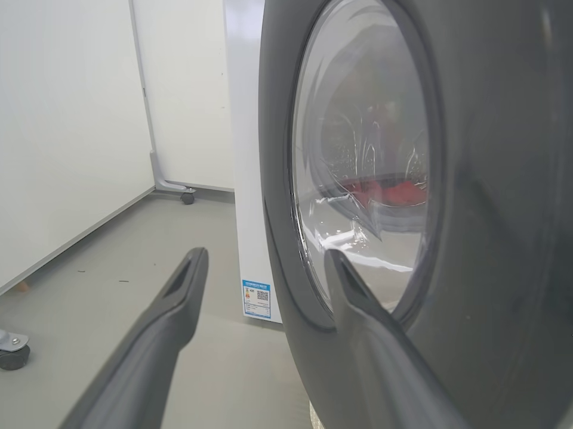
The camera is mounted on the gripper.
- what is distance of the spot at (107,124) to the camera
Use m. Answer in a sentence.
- The spot at (107,124) sits about 0.985 m away.
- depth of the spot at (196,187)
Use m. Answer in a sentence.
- It's 1.295 m away.
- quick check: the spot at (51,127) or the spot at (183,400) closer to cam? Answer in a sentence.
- The closer one is the spot at (183,400).
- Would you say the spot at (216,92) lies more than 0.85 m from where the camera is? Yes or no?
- Yes
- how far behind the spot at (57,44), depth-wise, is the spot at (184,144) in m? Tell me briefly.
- 0.420 m more distance.
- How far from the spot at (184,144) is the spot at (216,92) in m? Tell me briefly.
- roughly 0.257 m
